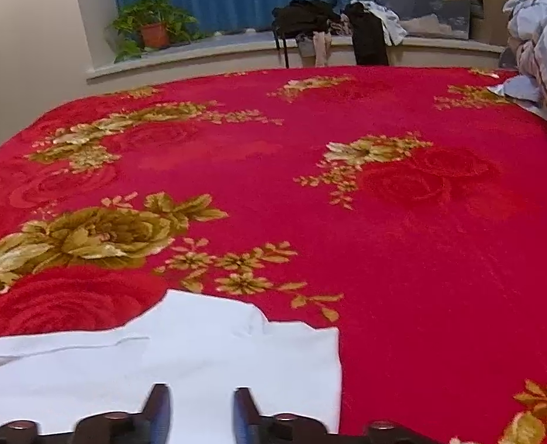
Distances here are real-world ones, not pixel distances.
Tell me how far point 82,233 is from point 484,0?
2115mm

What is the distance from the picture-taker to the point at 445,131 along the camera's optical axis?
0.834m

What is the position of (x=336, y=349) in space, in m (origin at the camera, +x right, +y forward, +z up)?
(0.049, 0.322, -0.095)

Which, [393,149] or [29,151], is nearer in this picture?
[393,149]

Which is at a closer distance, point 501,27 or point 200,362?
point 200,362

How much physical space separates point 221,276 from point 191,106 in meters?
0.759

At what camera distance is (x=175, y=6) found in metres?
2.100

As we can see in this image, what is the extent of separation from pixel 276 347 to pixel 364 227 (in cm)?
23.2

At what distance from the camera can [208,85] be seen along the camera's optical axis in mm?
1302

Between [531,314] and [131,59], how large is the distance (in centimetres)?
198.6

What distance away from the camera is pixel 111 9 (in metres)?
2.137

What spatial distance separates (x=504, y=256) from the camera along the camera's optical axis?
447 mm

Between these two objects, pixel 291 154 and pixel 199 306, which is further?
pixel 291 154

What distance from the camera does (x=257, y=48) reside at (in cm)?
190.3

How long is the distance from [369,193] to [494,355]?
0.309 m

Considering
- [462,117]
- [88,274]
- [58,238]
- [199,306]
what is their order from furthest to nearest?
1. [462,117]
2. [58,238]
3. [88,274]
4. [199,306]

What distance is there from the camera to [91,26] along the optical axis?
1.836 m

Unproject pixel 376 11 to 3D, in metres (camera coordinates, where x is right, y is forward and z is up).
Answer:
(0.503, 1.832, 0.981)

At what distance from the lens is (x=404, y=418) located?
27.3 centimetres

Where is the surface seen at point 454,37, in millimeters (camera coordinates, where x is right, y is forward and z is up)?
(902, 1890, 920)

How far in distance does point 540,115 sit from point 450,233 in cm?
74.1

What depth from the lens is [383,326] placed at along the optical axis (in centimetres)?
35.8

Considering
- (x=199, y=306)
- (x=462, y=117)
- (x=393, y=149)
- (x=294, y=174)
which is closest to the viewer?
(x=199, y=306)
